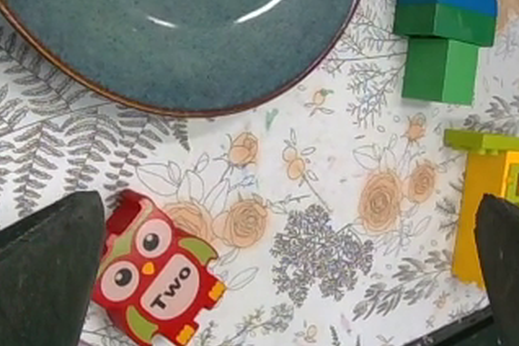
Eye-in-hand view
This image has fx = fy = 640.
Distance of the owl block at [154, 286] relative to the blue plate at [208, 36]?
116 millimeters
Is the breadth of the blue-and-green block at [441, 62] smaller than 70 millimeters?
Yes
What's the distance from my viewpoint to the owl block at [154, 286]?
287 millimeters
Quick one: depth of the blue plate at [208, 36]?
294 millimeters
